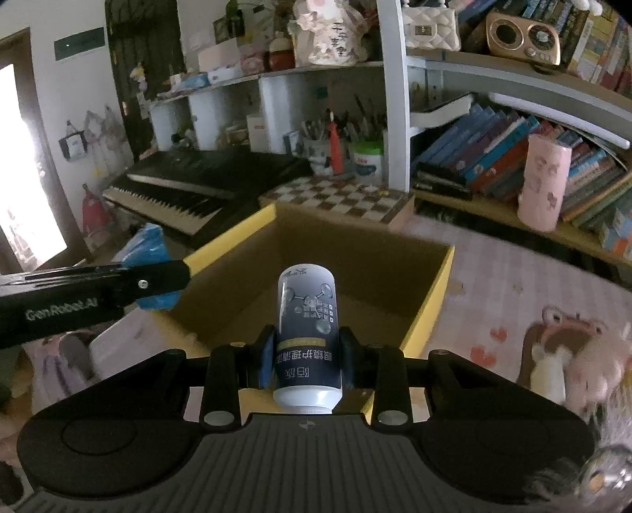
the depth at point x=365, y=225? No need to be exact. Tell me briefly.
Approximately 0.32 m.
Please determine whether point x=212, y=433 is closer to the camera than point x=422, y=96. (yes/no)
yes
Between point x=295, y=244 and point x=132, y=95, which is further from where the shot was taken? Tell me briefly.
Point x=132, y=95 sits farther back.
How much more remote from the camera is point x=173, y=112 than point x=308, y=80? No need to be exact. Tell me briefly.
0.38 m behind.
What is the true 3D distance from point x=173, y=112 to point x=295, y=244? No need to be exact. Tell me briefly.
Around 1.23 m, point to point.
